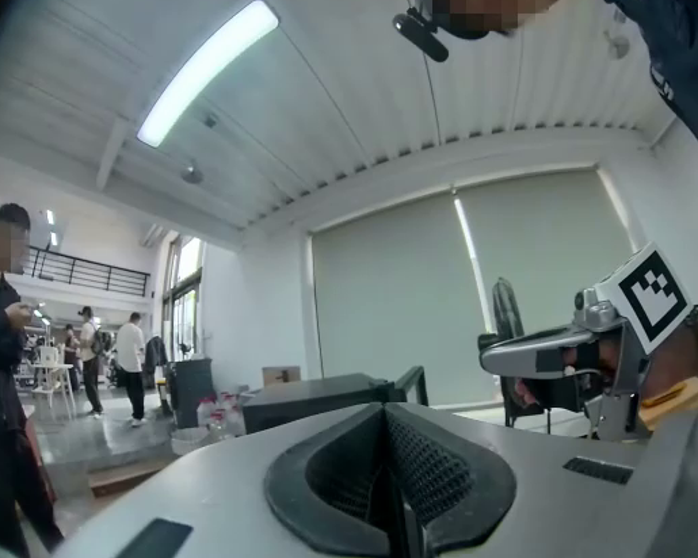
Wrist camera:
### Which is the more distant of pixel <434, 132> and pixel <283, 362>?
pixel <283, 362>

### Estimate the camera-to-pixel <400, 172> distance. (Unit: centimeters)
190 cm

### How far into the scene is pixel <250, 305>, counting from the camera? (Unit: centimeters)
249 cm

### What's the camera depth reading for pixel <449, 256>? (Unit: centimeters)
177 cm

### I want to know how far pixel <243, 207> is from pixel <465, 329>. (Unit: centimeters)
281 cm

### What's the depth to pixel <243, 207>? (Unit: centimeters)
242 cm

